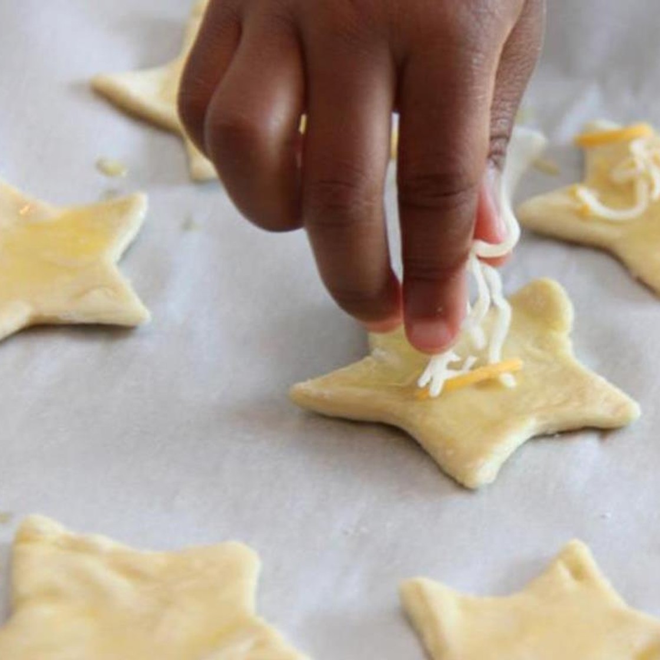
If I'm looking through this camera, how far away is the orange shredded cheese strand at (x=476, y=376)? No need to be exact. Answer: 0.45m
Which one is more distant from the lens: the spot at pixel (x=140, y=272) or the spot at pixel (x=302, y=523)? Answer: The spot at pixel (x=140, y=272)
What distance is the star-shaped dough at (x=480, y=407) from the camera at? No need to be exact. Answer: 0.45m
